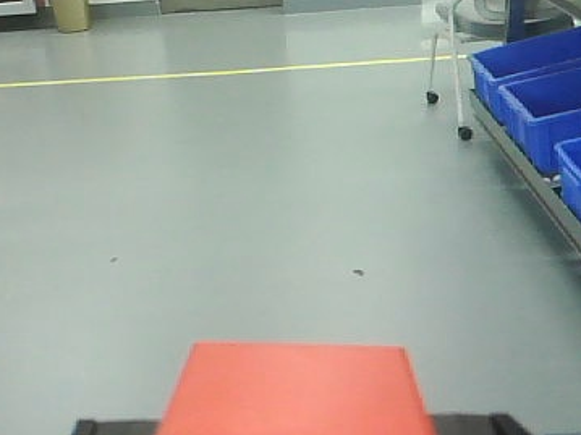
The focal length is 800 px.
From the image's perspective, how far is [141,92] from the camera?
3819 mm

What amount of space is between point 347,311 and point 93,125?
1.864m

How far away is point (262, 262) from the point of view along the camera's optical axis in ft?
7.328

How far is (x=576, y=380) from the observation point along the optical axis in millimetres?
1668

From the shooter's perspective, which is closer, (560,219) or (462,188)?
(560,219)

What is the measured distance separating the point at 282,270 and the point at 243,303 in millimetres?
186

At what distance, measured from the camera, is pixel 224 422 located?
9.2 centimetres

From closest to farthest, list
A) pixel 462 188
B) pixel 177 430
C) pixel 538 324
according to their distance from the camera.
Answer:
pixel 177 430
pixel 538 324
pixel 462 188

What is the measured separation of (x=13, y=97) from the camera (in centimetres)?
390.2

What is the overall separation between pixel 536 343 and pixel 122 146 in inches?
75.94

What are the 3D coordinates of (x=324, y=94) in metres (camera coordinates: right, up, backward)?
(0.151, 0.543, -3.574)

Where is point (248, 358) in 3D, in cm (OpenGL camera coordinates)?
(-0.6, -1.9, -10.6)

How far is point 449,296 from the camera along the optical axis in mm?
2004

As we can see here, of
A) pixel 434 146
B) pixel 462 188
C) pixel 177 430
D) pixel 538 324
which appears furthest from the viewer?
pixel 434 146

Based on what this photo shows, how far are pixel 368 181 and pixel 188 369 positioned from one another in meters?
2.606

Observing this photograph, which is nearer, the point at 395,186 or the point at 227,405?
the point at 227,405

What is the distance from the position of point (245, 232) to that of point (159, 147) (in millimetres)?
866

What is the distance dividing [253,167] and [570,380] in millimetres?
1509

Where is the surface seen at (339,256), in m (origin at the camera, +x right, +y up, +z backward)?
(0.136, -0.109, -2.238)

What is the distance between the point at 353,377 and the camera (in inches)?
4.05

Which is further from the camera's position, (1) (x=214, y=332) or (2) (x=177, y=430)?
(1) (x=214, y=332)

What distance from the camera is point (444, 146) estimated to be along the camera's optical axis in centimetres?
291.7

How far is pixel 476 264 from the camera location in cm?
214.2
